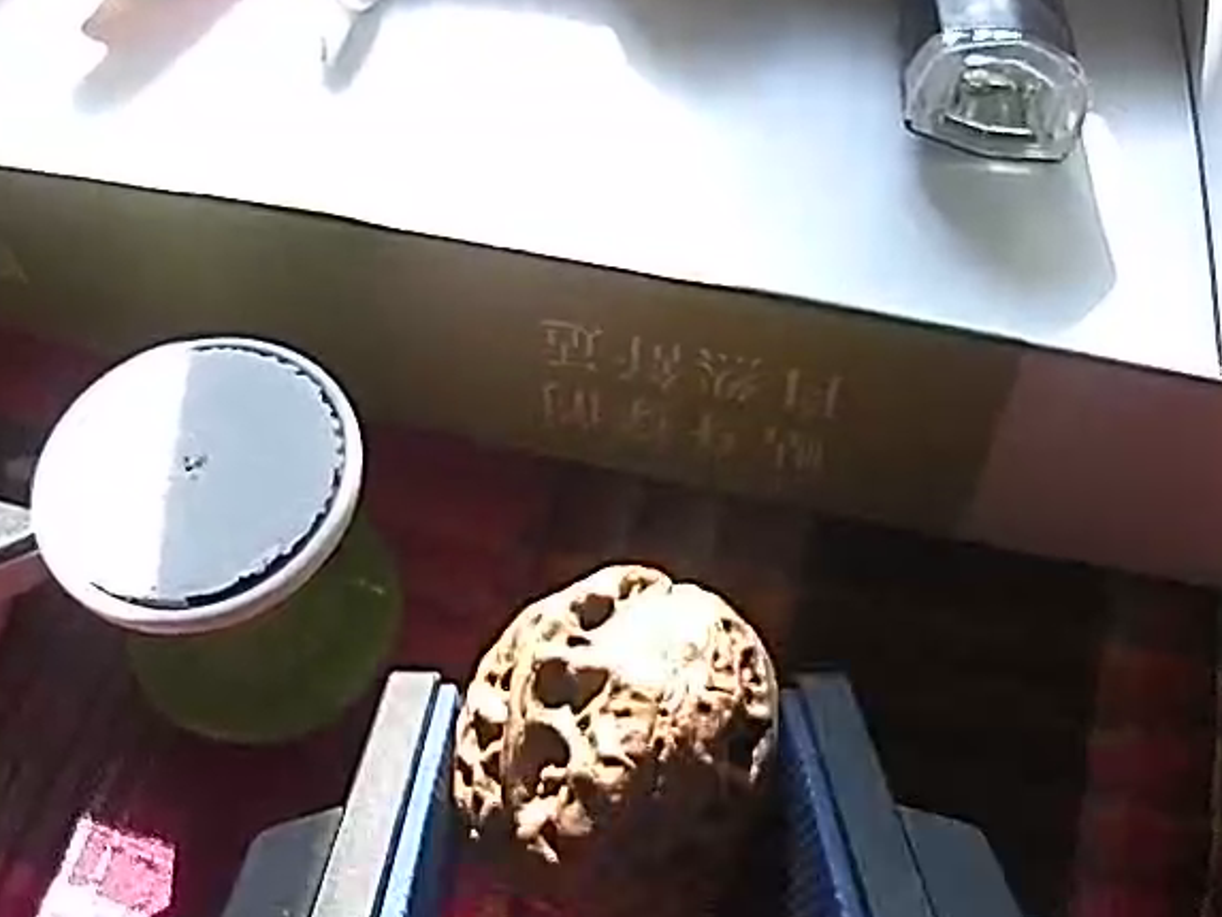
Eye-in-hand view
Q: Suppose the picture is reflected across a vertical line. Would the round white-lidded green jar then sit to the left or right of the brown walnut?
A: right
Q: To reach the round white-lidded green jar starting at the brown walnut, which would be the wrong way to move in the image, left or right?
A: right
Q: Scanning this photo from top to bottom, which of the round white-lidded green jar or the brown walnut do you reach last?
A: the brown walnut
